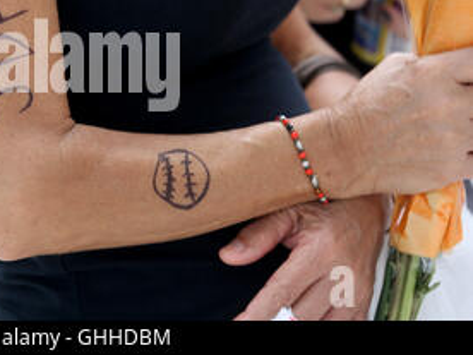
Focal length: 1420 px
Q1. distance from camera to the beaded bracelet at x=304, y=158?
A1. ~0.923 m

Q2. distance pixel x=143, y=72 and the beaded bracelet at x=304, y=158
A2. ~0.119 m

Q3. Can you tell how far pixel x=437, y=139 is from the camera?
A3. ~0.924 m

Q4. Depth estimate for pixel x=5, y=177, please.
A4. ~0.861 m

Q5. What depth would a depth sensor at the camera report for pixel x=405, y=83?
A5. ~0.929 m

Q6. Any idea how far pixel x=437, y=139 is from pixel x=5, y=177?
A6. ~0.286 m

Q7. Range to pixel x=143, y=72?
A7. ~0.924 m

